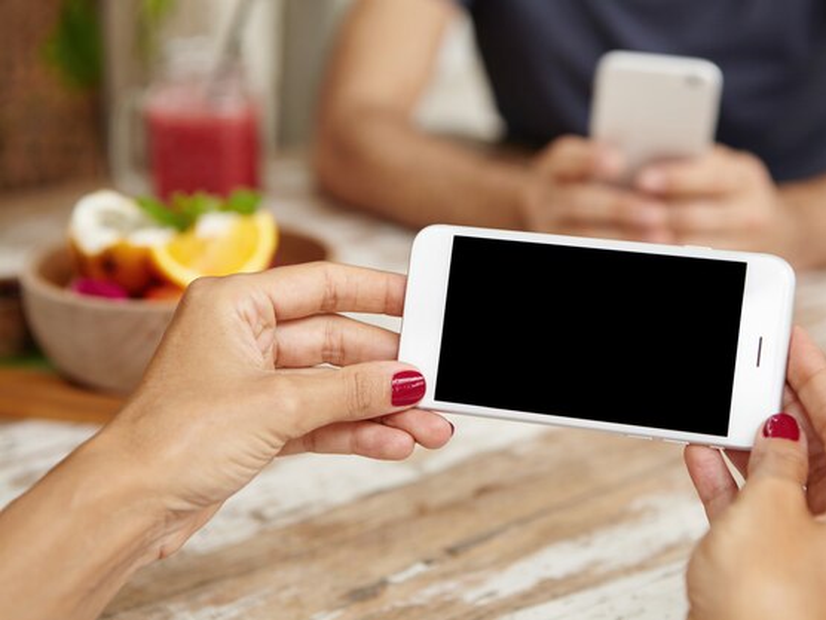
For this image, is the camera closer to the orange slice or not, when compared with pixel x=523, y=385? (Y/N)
N
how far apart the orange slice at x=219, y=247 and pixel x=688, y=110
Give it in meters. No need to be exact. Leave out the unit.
0.31
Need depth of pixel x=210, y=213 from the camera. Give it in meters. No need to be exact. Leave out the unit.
0.96
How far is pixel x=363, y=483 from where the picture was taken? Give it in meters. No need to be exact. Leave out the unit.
0.85
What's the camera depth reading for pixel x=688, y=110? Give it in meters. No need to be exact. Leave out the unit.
1.06
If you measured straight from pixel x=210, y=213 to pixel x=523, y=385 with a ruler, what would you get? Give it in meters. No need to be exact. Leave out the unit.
0.27
